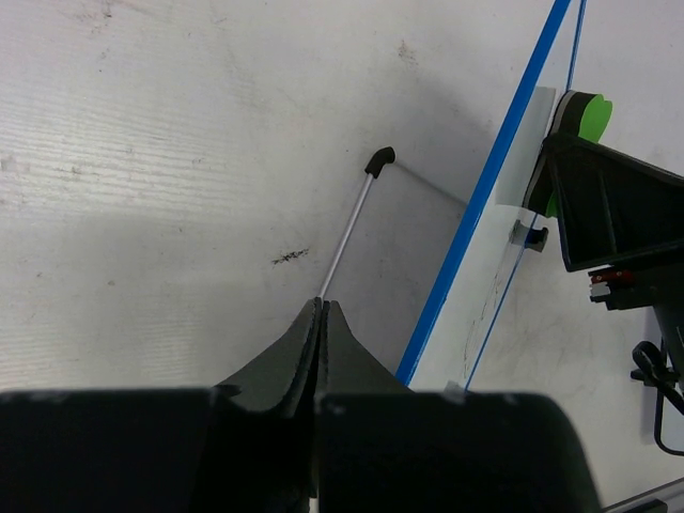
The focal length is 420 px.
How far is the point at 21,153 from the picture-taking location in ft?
0.697

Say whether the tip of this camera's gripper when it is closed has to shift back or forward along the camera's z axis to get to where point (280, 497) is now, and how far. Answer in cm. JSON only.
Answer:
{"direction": "back", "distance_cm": 8.7}

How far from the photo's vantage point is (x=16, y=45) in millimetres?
207

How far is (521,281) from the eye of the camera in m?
0.386

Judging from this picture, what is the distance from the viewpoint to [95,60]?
8.75 inches

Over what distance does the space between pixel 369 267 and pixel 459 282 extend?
0.149m

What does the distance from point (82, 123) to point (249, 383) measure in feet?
0.697

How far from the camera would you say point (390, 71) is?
30.3 centimetres

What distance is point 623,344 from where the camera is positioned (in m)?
0.475

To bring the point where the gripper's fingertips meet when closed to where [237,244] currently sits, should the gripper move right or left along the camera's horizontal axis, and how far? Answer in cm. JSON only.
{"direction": "left", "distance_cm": 6.0}

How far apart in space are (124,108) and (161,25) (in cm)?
5.2

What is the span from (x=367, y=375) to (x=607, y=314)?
47.1 centimetres

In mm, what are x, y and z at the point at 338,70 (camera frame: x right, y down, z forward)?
(-1, -130, 284)

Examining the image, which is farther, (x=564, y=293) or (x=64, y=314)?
(x=564, y=293)

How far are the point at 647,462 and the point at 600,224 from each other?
48.2cm

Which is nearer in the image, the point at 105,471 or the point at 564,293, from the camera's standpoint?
the point at 105,471

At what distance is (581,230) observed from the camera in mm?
226

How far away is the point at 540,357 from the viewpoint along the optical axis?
0.411m

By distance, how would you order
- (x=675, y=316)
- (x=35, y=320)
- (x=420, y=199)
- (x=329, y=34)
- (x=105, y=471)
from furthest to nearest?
(x=420, y=199), (x=329, y=34), (x=35, y=320), (x=675, y=316), (x=105, y=471)

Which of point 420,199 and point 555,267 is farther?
point 555,267

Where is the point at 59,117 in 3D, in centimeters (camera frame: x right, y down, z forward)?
(-14.7, -7.6, 21.8)

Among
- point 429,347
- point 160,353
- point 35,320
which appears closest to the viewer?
point 429,347

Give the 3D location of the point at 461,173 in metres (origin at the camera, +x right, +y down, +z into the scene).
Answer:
(0.099, -0.071, 0.341)

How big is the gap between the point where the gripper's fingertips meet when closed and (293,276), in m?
0.139

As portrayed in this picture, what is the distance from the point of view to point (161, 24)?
0.234 m

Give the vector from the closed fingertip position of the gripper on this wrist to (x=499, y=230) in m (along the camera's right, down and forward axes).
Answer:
(0.084, -0.032, 0.058)

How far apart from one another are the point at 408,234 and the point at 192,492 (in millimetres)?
304
